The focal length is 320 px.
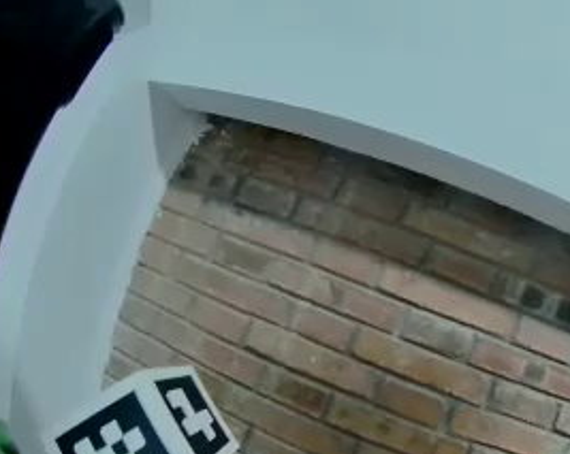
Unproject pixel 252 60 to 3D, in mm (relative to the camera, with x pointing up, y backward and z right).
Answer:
(264, -543, -64)

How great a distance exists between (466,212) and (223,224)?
435 millimetres

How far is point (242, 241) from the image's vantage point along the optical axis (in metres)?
0.616

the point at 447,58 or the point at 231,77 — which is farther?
the point at 231,77

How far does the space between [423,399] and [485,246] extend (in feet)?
0.899

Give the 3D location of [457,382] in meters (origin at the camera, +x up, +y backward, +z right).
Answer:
(-0.238, -0.404, 0.248)

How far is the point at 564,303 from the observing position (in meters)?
0.370

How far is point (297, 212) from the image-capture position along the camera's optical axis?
0.594 metres

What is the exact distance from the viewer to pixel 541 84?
0.360m

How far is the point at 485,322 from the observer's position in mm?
414

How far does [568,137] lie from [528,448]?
1.616 feet

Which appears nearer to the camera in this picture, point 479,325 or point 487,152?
point 487,152

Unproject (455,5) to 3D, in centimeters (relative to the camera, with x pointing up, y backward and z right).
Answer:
(38.5, -45.5, 23.5)

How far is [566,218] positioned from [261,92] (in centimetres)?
47.9

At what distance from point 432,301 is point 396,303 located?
0.059m

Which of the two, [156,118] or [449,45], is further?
[156,118]

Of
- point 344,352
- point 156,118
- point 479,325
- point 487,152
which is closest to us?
point 487,152

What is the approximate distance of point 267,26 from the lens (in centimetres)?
56.3

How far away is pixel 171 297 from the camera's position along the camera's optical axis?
25.23 inches

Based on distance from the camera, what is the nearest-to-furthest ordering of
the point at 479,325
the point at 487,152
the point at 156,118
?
the point at 487,152, the point at 479,325, the point at 156,118

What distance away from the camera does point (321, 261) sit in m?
0.549

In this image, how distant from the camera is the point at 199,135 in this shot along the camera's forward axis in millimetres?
739

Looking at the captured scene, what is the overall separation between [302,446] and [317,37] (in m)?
0.654
